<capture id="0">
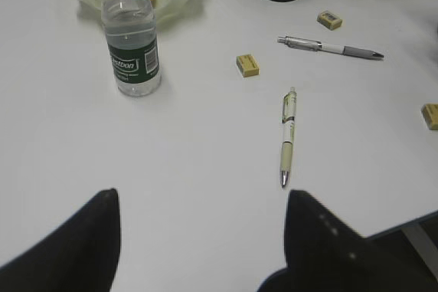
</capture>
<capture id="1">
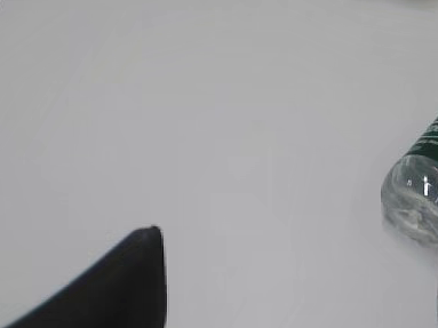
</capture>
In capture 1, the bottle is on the right.
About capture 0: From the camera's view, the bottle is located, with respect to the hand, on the left.
